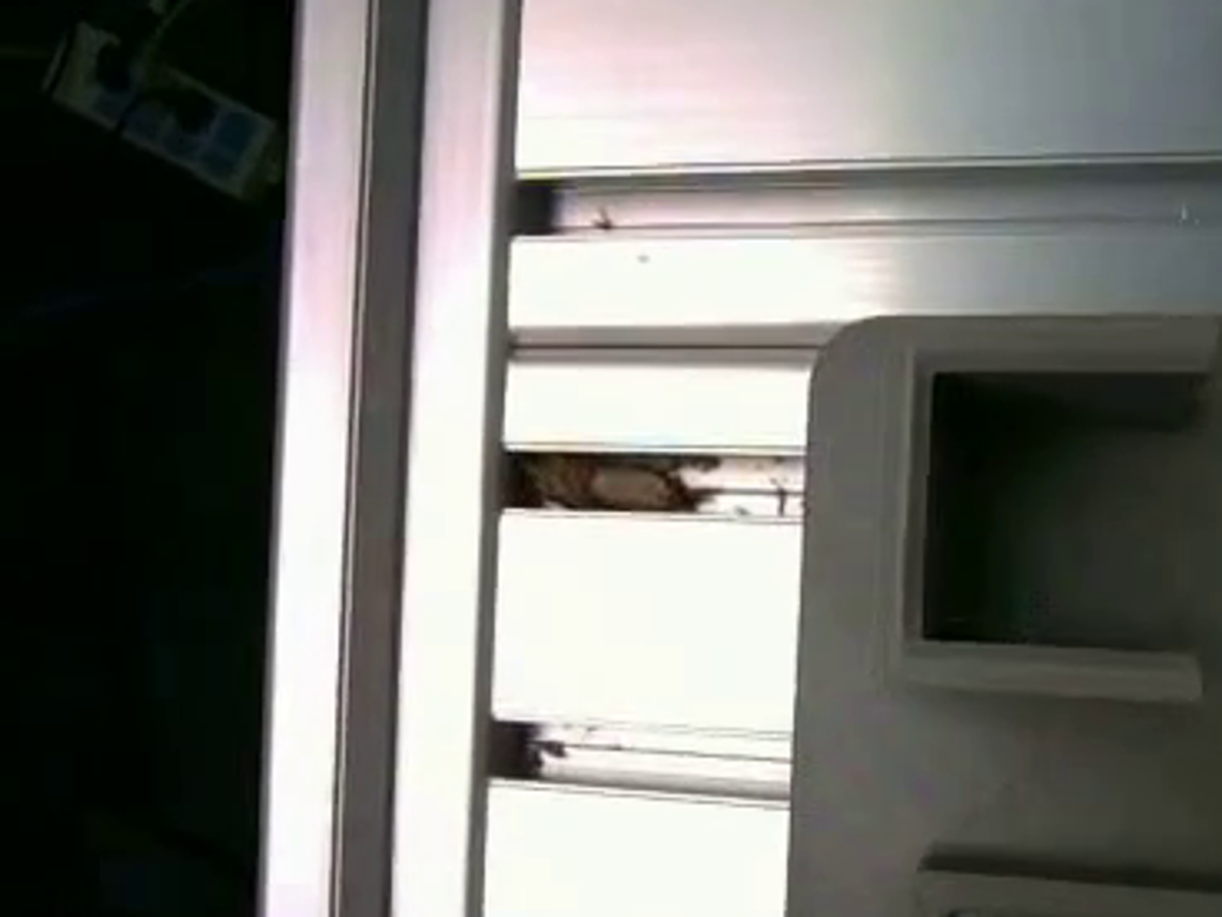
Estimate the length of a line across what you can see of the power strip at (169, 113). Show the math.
Actual size: about 7.3 cm
Endpoints: (149, 152), (190, 76)
Size in pixels = sqrt((190 - 149)^2 + (152 - 76)^2) = 86 px
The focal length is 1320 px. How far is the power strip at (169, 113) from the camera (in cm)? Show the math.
Distance from the camera = focal length * actual size / size in pixels = 1320 * 7.3 / 86 = 112.0 cm
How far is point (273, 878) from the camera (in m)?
0.200
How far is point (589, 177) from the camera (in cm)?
19.2
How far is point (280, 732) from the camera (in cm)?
20.0
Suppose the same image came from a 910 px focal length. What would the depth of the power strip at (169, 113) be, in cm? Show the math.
Distance from the camera = focal length * actual size / size in pixels = 910 * 7.3 / 86 = 77.2 cm
